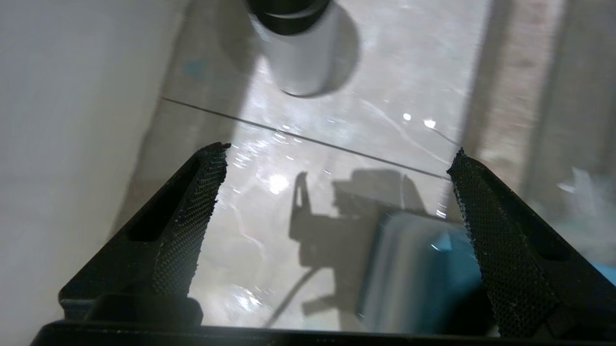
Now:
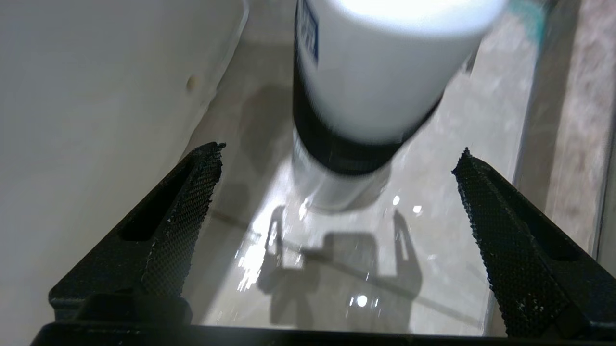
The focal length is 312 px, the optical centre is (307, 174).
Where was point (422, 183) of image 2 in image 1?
[392, 60]
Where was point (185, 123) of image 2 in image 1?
[163, 30]
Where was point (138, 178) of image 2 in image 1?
[132, 81]
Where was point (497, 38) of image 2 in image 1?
out of view
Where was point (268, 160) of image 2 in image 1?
[246, 56]
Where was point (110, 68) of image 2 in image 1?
out of view
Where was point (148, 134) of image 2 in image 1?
[131, 39]
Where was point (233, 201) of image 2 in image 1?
[220, 97]
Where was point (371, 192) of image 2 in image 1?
[343, 74]
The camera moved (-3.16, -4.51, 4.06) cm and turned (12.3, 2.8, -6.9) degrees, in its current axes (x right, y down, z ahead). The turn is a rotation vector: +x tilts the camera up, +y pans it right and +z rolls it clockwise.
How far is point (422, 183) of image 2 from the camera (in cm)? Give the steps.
In image 1: (392, 60)
Lens distortion: small
Without the rotation = (392, 60) rotated by (-12.3, -2.8, 6.9) degrees = (380, 141)
Shift in x = 380 - 422 = -42 px
Pixels from centre = 380 - 307 = 73 px
Depth = (focal length * move right - pixels from centre * move ahead) / shift = (312 * (-3.16) - 73 * 4.06) / (-42) = (-985.92 - 296.38) / (-42) = -1282.3 / (-42) = 30.5 cm
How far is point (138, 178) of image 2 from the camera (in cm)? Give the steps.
In image 1: (132, 81)
Lens distortion: small
Without the rotation = (132, 81) rotated by (-12.3, -2.8, 6.9) degrees = (129, 128)
Shift in y = 128 - 178 = -50 px
Pixels from centre = 128 - 174 = -46 px
Depth = (focal length * move down - pixels from centre * move ahead) / shift = (312 * (-4.51) - (-46) * 4.06) / (-50) = (-1407.12 - (-186.76)) / (-50) = -1220.36 / (-50) = 24.4 cm
